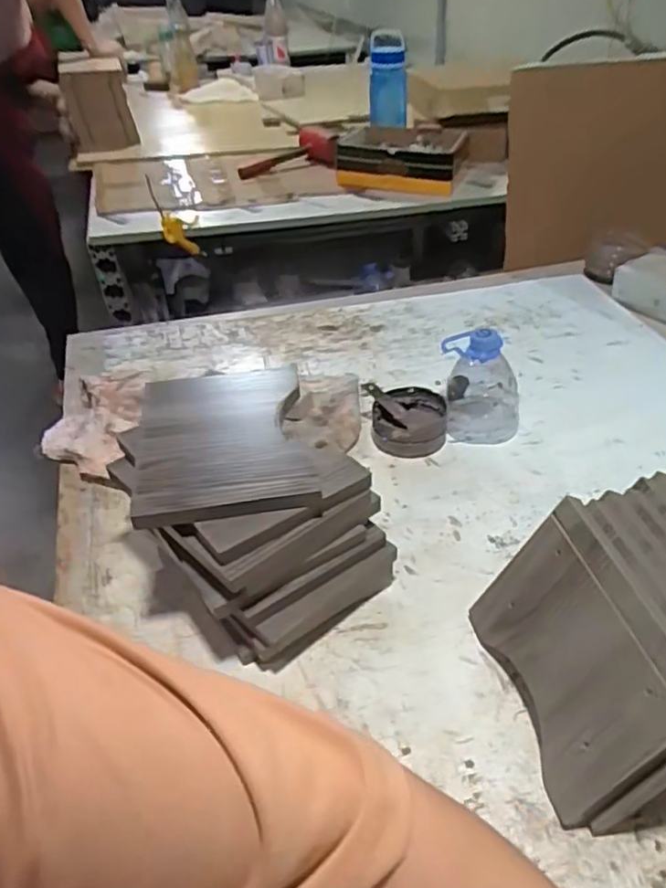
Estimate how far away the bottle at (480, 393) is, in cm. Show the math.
Endpoints: (477, 328), (485, 445)
True size: about 14.2 cm
Size in the image = sqrt((485 - 477)^2 + (445 - 328)^2) = 117 px
Focal length: about 630 px
Depth = focal length * true size / size in the image = 630 * 14.2 / 117 = 76.5 cm
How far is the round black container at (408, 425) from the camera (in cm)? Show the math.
Endpoints: (371, 422), (447, 422)
True size: about 9.3 cm
Size in the image = 447 - 371 = 76 px
Depth = focal length * true size / size in the image = 630 * 9.3 / 76 = 77.1 cm
